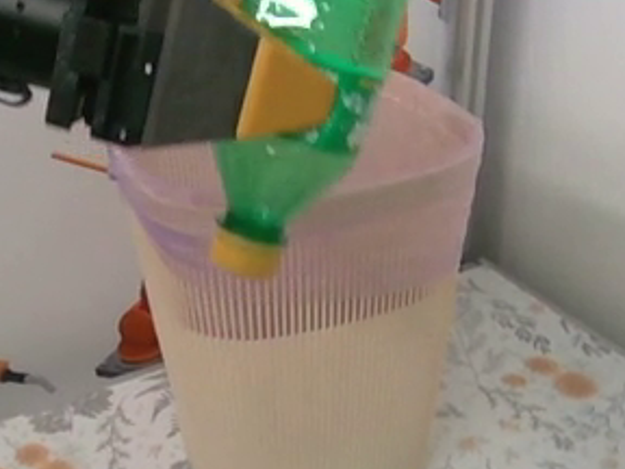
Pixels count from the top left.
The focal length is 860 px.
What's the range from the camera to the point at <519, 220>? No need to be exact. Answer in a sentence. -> The point at <519, 220> sits about 1.07 m away.
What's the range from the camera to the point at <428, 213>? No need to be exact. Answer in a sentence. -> The point at <428, 213> sits about 0.57 m away.
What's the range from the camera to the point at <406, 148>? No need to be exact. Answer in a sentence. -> The point at <406, 148> sits about 0.70 m away.
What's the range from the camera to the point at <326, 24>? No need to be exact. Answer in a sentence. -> The point at <326, 24> sits about 0.33 m away.
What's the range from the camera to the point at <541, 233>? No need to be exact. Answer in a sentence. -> The point at <541, 233> sits about 1.03 m away.
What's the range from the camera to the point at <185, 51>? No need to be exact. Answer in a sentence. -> The point at <185, 51> sits about 0.31 m away.
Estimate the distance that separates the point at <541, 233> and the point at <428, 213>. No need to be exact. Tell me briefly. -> About 0.50 m.
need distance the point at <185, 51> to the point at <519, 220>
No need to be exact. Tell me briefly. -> Roughly 0.81 m.
